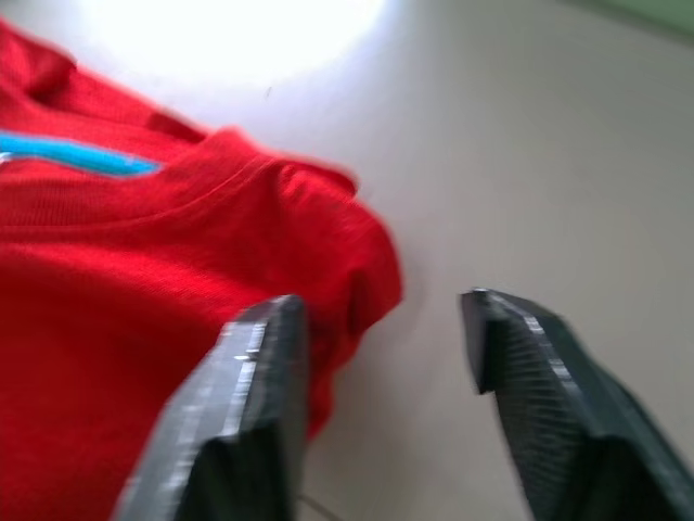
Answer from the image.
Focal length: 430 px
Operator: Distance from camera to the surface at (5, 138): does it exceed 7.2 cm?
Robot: Yes
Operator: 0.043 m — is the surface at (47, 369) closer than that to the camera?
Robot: No
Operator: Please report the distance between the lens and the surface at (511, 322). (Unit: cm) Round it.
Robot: 8 cm
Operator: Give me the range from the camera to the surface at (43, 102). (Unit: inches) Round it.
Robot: 6 in
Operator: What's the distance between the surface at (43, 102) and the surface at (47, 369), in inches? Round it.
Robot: 4 in
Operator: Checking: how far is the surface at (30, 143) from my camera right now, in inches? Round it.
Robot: 5 in
